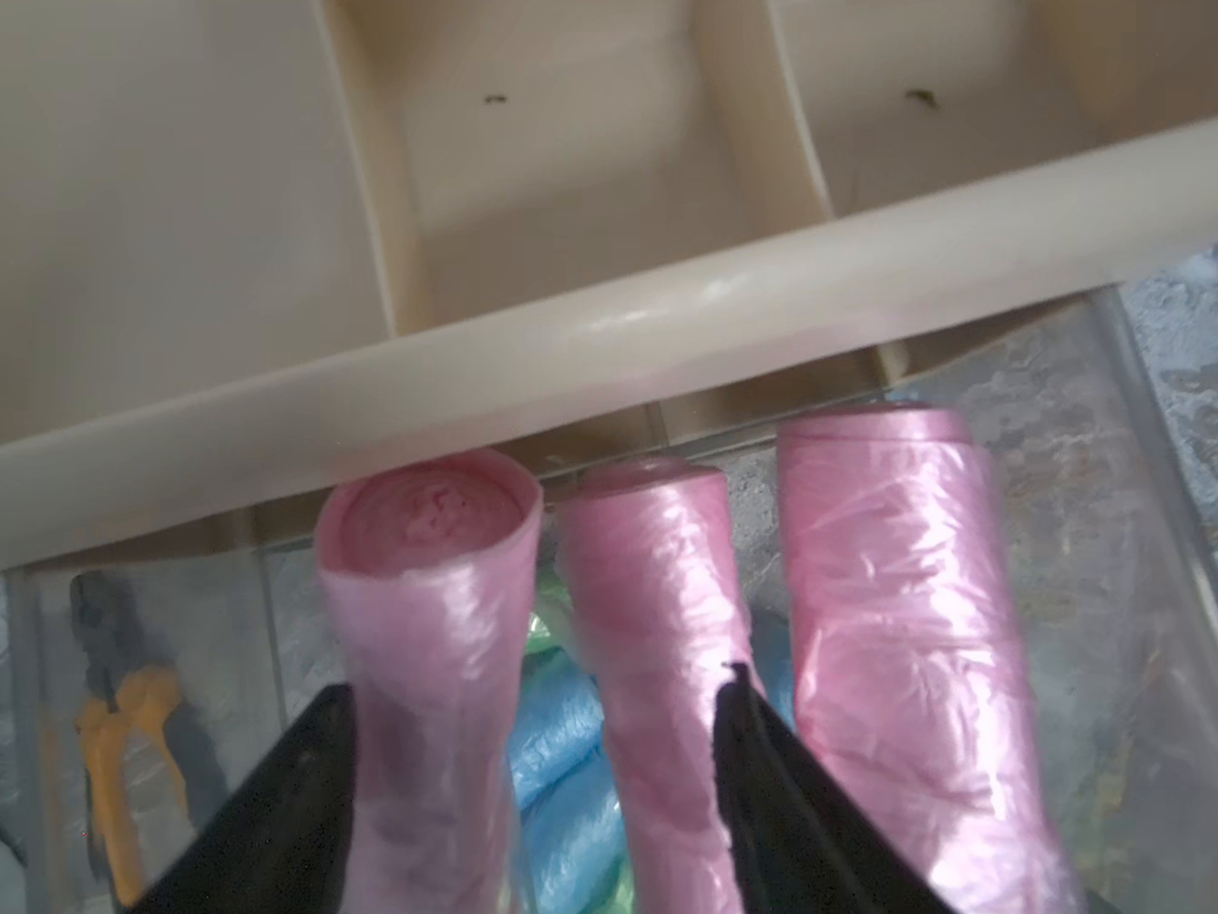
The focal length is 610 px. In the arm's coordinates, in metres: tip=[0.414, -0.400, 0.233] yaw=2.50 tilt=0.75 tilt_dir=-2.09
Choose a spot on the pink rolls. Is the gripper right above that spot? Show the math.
Pink rolls: pixel (424, 663)
Going straight down, the gripper lands at: (589, 610)
Gap right in the picture ≈ -0.015 m
Gap up in the picture ≈ 0.010 m, after correcting for the viewing angle (in raw pixels, the point is below the landing spot)
Picture right, in the arm's axes = (cos(yaw), sin(yaw)) = (cos(2.50), sin(2.50)) = (-0.801, 0.598)
Picture up, in the arm's axes = (-sin(yaw), cos(yaw)) = (-0.598, -0.801)
Move = gap right × picture right + gap up × picture up = -0.015 × (-0.801, 0.598) + 0.010 × (-0.598, -0.801) = (0.006, -0.017) m
Goal = tip + move = (0.414, -0.400) + (0.006, -0.017) = (0.420, -0.417) m
Length of the move = √(0.006² + (-0.017)²) = 0.018 m
Lined up (within 0.02 m)? 0.018 < 0.02, so yes
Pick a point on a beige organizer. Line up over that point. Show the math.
Beige organizer: pixel (57, 189)
Going straight down, the gripper lands at: (589, 610)
Gap right in the picture ≈ -0.083 m
Gap up in the picture ≈ 0.081 m
Picture right, in the arm's axes = (cos(yaw), sin(yaw)) = (cos(2.50), sin(2.50)) = (-0.801, 0.598)
Picture up, in the arm's axes = (-sin(yaw), cos(yaw)) = (-0.598, -0.801)
Move = gap right × picture right + gap up × picture up = -0.083 × (-0.801, 0.598) + 0.081 × (-0.598, -0.801) = (0.018, -0.115) m
Goal = tip + move = (0.414, -0.400) + (0.018, -0.115) = (0.432, -0.515) m
Length of the move = √(0.018² + (-0.115)²) = 0.116 m
Lined up before the move (within 0.02 m)? 0.116 ≥ 0.02, so no
